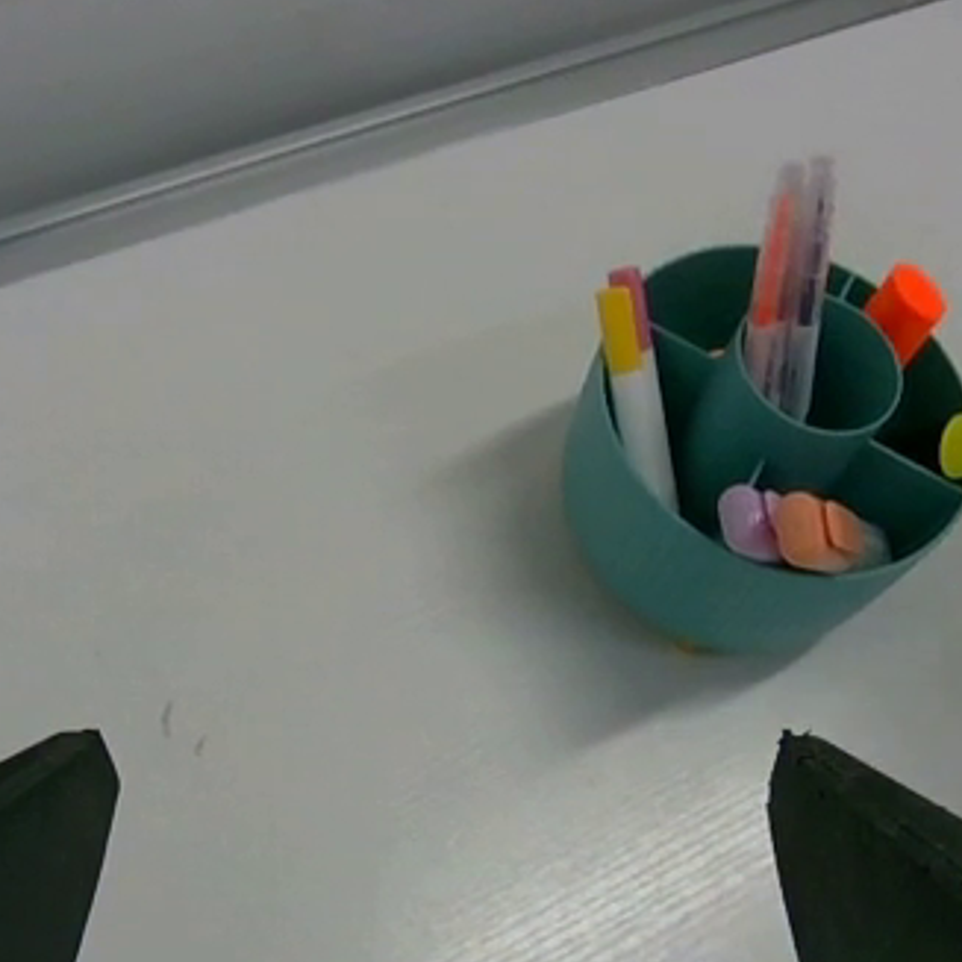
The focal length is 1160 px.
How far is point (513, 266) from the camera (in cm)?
55.7
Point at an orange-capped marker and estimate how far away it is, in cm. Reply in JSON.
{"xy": [904, 307], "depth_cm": 41.2}
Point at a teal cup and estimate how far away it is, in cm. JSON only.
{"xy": [663, 560], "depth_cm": 42.6}
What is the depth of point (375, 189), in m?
0.56
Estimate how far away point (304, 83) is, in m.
0.59
